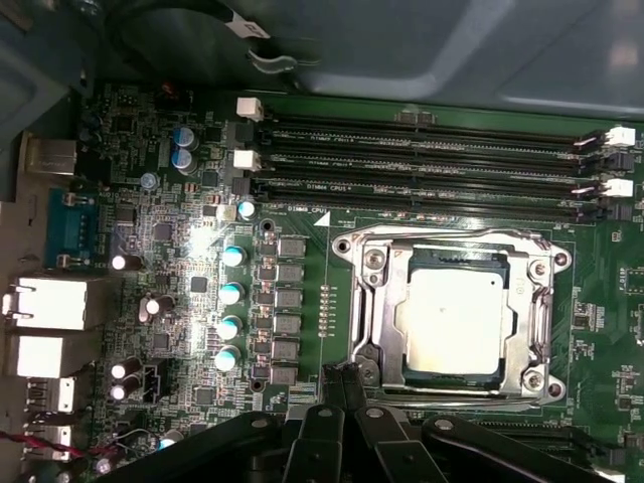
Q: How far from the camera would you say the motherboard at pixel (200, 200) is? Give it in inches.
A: Approx. 6.6 inches.
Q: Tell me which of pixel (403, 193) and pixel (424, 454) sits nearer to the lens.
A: Pixel (424, 454).
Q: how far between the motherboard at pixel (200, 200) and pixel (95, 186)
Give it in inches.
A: Approx. 1.7 inches.
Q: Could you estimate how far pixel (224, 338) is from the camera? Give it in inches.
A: Approx. 6.3 inches.
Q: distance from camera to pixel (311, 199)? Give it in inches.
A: Approx. 6.7 inches.
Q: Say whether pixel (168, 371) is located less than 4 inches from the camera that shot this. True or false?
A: False.
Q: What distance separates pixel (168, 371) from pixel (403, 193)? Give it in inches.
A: Approx. 4.9 inches.
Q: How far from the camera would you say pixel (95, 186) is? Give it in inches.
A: Approx. 6.5 inches.
